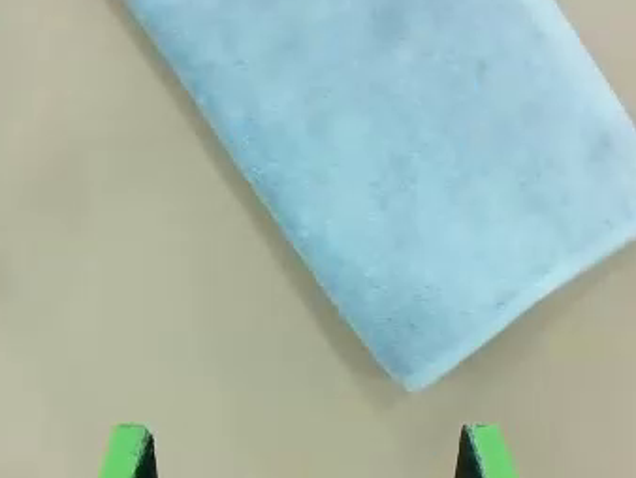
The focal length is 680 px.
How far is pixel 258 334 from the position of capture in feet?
1.06

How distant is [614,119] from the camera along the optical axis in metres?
0.32

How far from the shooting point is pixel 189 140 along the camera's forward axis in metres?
0.32

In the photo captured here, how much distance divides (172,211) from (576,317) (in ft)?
0.68

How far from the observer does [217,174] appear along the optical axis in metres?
0.32

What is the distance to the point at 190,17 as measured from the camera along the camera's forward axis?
0.32 m

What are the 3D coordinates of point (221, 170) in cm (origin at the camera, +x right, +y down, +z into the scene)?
(-4.6, -3.3, 32.4)

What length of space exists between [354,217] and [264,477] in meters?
0.14

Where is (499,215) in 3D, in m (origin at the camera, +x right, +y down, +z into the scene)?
(0.088, -0.012, 0.324)

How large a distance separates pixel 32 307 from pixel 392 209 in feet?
0.61

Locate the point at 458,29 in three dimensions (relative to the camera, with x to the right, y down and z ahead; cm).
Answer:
(7.0, -10.4, 32.3)

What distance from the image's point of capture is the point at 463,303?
1.063 ft

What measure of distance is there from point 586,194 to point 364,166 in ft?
0.37

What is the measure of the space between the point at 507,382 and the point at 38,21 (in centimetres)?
30.1

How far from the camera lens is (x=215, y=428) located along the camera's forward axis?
0.32 m

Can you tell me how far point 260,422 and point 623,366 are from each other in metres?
0.19

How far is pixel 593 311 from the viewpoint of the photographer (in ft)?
1.07

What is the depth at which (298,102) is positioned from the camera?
32.3 centimetres
